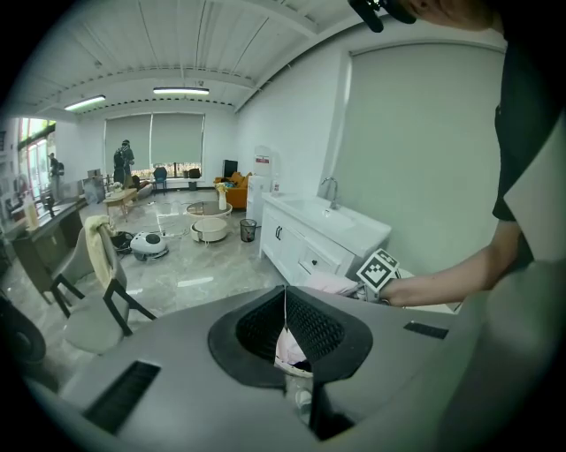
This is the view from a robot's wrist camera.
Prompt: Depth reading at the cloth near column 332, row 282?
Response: approx. 0.35 meters

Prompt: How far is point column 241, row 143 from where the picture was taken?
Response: approx. 3.47 meters

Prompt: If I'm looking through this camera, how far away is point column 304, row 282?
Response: approx. 0.95 meters

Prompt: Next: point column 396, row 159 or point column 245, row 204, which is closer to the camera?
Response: point column 396, row 159

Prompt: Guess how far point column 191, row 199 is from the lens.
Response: approx. 3.21 meters

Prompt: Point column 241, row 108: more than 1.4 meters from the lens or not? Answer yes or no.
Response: yes

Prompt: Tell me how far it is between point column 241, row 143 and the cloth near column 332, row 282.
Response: approx. 4.21 meters

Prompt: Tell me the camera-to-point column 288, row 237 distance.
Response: approx. 1.06 meters

